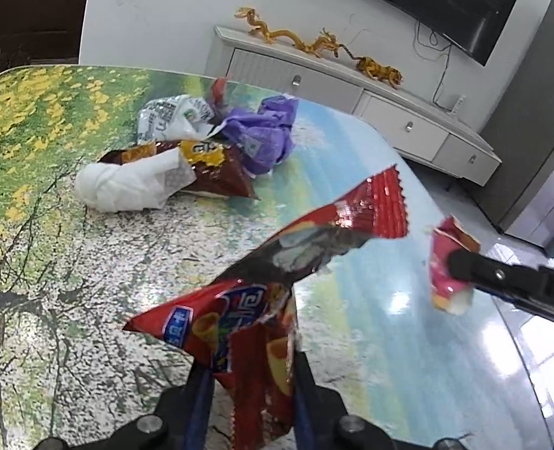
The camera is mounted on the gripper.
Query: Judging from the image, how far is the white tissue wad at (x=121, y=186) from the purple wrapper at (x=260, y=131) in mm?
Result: 109
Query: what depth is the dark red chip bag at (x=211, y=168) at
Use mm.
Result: 215
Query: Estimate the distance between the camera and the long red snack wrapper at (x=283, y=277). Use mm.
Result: 103
